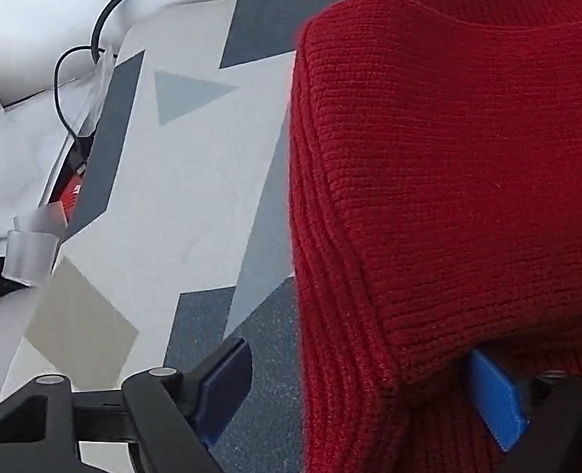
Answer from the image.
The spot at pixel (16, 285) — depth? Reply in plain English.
Its depth is about 27.1 cm.
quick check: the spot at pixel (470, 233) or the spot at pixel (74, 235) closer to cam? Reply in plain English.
Looks like the spot at pixel (470, 233).
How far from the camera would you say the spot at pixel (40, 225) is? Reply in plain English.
Somewhere near 27.6 cm.
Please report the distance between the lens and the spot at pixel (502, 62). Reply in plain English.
Depth: 19.7 cm.
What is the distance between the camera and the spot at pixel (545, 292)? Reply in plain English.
Estimated at 13.6 cm.
